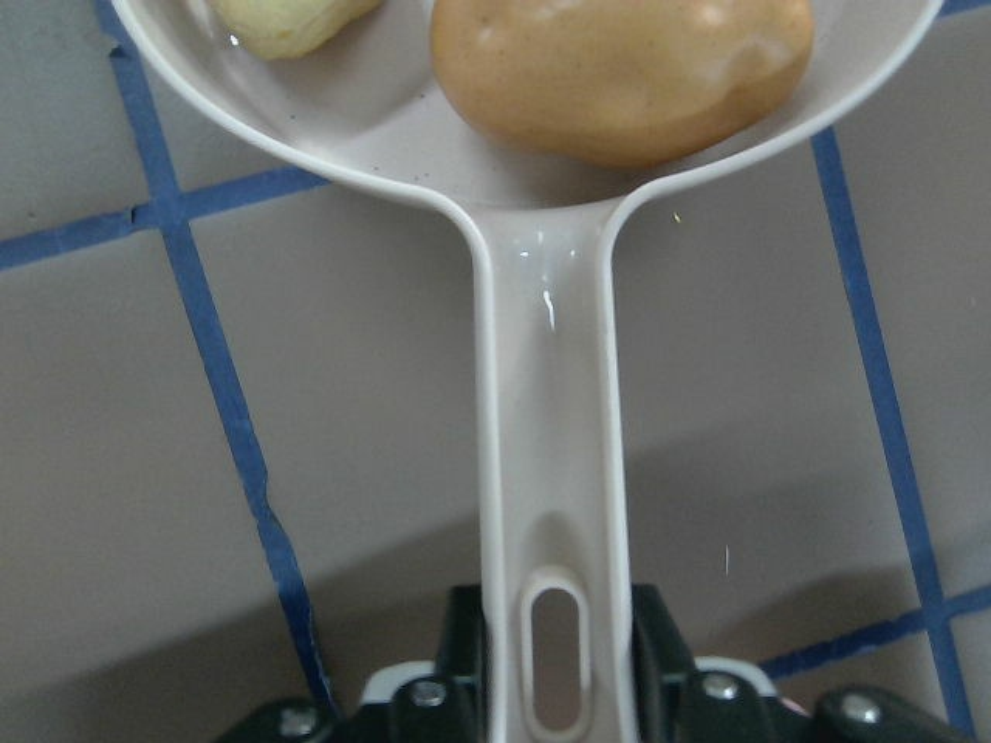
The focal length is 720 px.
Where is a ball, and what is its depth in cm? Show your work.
Position in the image: (620, 68)
Edges: (440, 83), (798, 83)
Span in pixels = 798 − 440 = 358 px
True span ≈ 9.9 cm
Distance from the camera = focal length × true span / span in pixels = 720 × 9.9 / 358 = 19.9 cm
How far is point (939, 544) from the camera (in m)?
0.304
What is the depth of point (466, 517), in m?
0.282
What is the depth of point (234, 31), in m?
0.213
